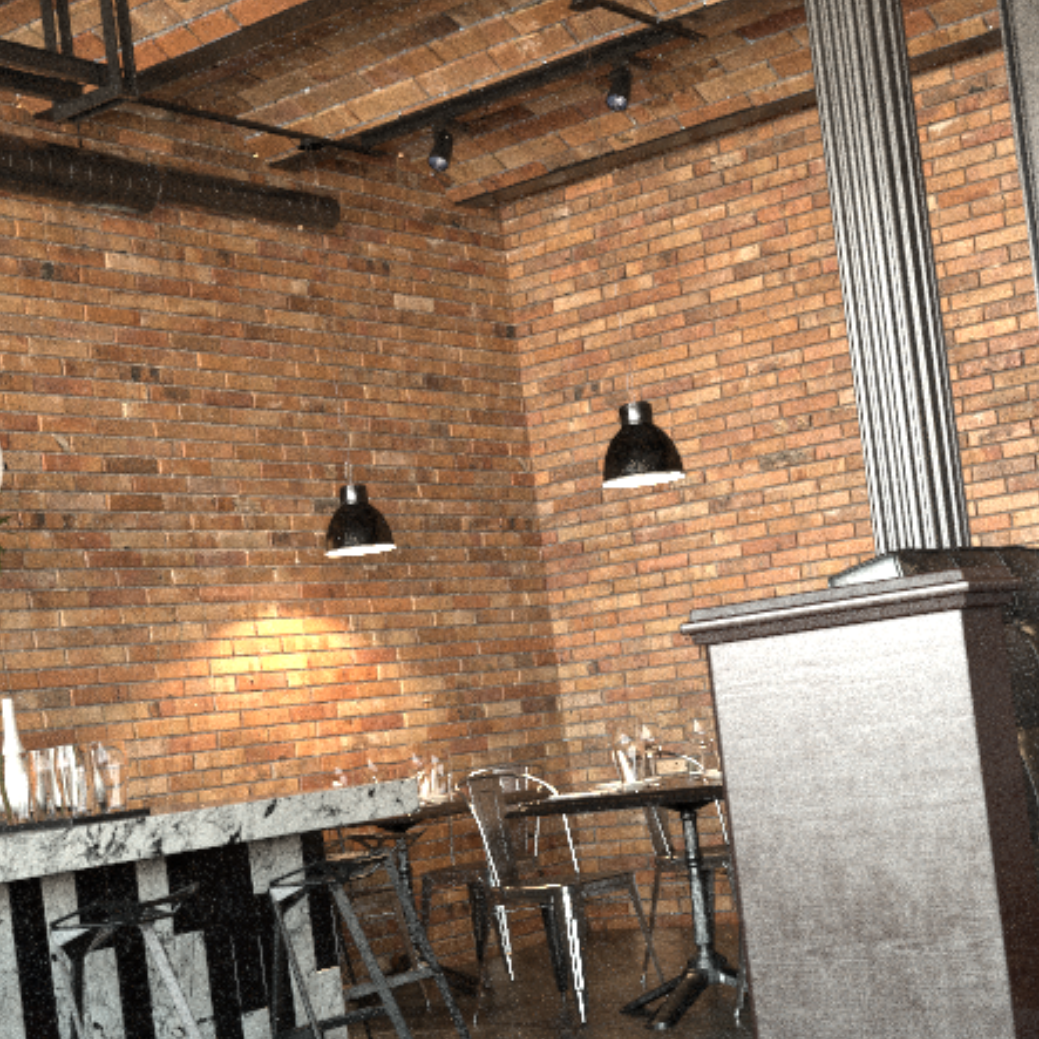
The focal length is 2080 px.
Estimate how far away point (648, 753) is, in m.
6.791
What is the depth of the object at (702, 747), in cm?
702.7
